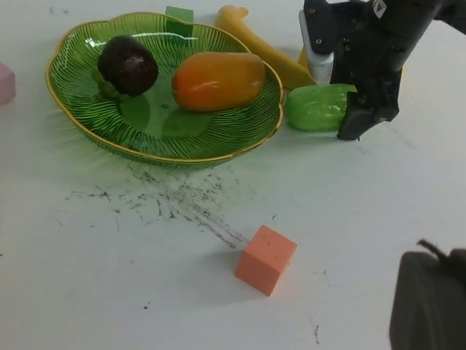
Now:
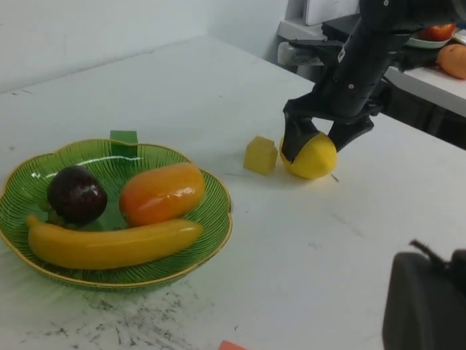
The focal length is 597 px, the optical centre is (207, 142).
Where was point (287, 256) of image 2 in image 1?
[333, 156]
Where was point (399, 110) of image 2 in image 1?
[464, 23]
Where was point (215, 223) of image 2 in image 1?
[265, 113]
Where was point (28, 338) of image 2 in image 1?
[71, 196]
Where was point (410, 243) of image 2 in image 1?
[461, 161]
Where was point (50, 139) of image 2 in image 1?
[104, 7]
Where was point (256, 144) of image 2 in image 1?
hidden
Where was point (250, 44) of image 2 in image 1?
out of view
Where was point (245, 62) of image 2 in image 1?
out of view
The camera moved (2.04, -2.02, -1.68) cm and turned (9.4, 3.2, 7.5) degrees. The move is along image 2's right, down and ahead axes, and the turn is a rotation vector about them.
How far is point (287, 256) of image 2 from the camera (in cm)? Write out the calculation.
Match in image 1: (333, 156)
Lens distortion: small
With the camera's turn undone = (333, 156) rotated by (-9.4, -3.2, -7.5) degrees = (307, 240)
Disparity in x = 307 - 287 = 20 px
Pixels from centre = 307 - 207 = 100 px
Depth = (focal length × move right - pixels from centre × move ahead) / disparity = (597 × 2.04 - 100 × (-1.68)) / 20 = (1217.88 - (-168)) / 20 = 1385.88 / 20 = 69.3 cm
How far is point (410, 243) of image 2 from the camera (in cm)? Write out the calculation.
Match in image 1: (461, 161)
Lens distortion: small
With the camera's turn undone = (461, 161) rotated by (-9.4, -3.2, -7.5) degrees = (432, 227)
Disparity in x = 432 - 410 = 22 px
Pixels from centre = 432 - 207 = 225 px
Depth = (focal length × move right - pixels from centre × move ahead) / disparity = (597 × 2.04 - 225 × (-1.68)) / 22 = (1217.88 - (-378)) / 22 = 1595.88 / 22 = 72.5 cm
